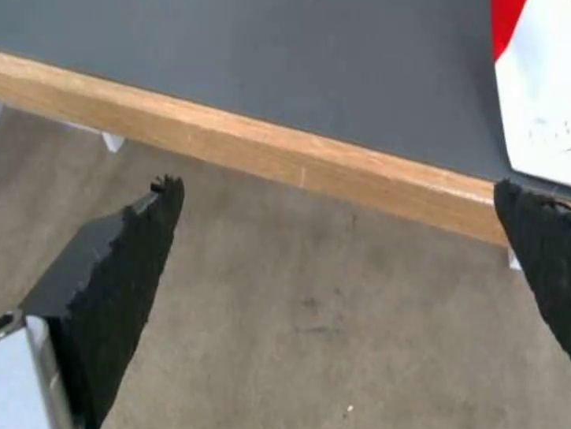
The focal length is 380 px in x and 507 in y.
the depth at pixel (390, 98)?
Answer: Pixel (390, 98) lies at roughly 225 millimetres from the camera.
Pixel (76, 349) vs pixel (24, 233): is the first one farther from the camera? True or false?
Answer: false
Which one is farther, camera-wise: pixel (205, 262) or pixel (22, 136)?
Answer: Between pixel (22, 136) and pixel (205, 262), the one that lies farther from the camera is pixel (22, 136).
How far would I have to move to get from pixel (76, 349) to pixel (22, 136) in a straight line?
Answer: The 3D distance between pixel (76, 349) and pixel (22, 136) comes to 1430 millimetres.
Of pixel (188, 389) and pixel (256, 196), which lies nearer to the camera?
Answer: Measured from the camera, the closer of pixel (188, 389) and pixel (256, 196) is pixel (188, 389).
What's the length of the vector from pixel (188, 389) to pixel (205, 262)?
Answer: The real-world distance between pixel (188, 389) and pixel (205, 262) is approximately 258 millimetres.
